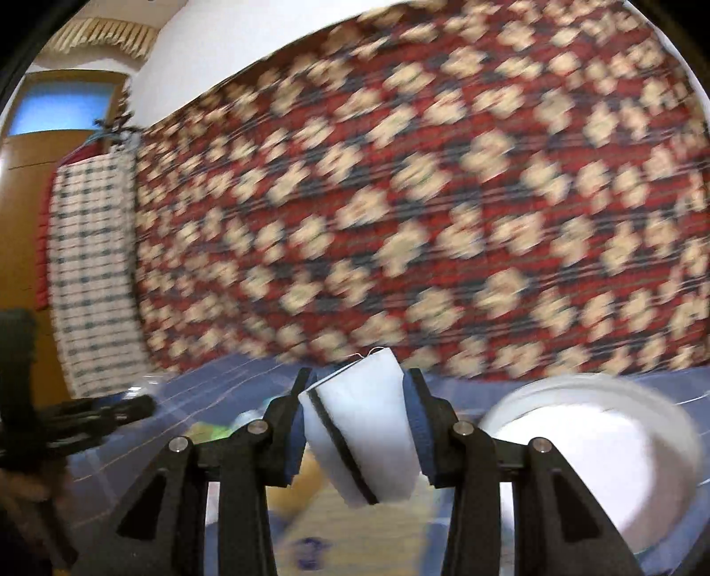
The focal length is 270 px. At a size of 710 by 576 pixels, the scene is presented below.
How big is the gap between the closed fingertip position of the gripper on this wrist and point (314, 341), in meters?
0.409

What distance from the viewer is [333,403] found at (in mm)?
99

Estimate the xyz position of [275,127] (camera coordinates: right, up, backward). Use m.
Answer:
(-0.172, 0.373, -0.464)

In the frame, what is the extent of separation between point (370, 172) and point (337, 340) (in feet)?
1.001

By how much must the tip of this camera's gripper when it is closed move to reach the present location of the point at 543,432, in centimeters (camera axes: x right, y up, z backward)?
(22.4, -11.7, -11.8)

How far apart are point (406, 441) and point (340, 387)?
0.039 meters

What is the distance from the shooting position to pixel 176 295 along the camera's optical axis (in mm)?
723

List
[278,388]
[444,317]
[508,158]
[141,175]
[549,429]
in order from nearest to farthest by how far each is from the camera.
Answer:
1. [549,429]
2. [508,158]
3. [444,317]
4. [278,388]
5. [141,175]

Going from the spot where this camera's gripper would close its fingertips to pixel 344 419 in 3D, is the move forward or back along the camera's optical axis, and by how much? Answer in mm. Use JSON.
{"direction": "back", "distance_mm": 30}

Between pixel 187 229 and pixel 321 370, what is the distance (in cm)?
51.4

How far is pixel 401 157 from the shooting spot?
37.3 cm

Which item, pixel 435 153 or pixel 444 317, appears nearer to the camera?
pixel 435 153

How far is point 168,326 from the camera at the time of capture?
2.504 feet

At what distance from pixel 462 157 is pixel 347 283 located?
0.913 feet

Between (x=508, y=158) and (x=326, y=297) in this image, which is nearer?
(x=508, y=158)

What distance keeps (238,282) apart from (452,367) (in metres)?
0.470

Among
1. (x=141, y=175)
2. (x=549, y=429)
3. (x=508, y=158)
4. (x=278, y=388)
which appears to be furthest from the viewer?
(x=141, y=175)

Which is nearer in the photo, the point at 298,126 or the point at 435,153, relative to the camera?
the point at 435,153

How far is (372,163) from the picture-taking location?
0.393 metres

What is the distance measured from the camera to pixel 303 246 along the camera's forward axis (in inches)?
18.53

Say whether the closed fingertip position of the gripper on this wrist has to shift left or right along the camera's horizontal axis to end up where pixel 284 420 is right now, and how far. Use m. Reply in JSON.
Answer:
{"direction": "left", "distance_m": 0.026}

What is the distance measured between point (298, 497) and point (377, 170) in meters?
0.434

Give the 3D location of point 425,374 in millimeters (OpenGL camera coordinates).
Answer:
(120, -123, -463)

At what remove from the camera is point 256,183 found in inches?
19.22

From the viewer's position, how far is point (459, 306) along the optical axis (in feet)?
1.335

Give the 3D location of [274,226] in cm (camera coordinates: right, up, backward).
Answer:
(-15.9, 15.1, -48.8)

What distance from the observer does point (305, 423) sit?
0.098 metres
